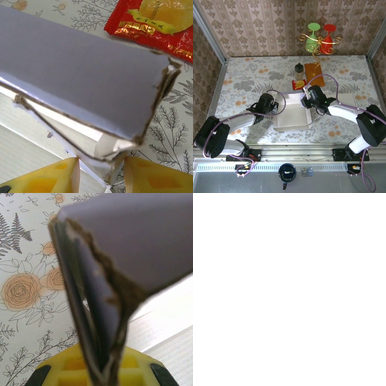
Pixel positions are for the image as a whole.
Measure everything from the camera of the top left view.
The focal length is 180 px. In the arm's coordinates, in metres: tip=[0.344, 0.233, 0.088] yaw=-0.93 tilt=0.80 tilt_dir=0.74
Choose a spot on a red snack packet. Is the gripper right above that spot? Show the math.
Red snack packet: pixel (160, 22)
Going straight down, the gripper lands at: (109, 164)
Gap right in the image ≈ 0.059 m
Gap up in the image ≈ 0.137 m
Image right, in the arm's axes = (cos(yaw), sin(yaw)) = (cos(-0.93), sin(-0.93)) = (0.598, -0.802)
Image up, in the arm's axes = (-sin(yaw), cos(yaw)) = (0.802, 0.598)
Move = gap right × image right + gap up × image up = 0.059 × (0.598, -0.802) + 0.137 × (0.802, 0.598) = (0.145, 0.035) m
Goal = tip + move = (0.344, 0.233) + (0.145, 0.035) = (0.489, 0.268) m
Distance to move = √(0.145² + 0.035²) = 0.149 m
Lined up (within 0.02 m)? 0.149 ≥ 0.02, so no
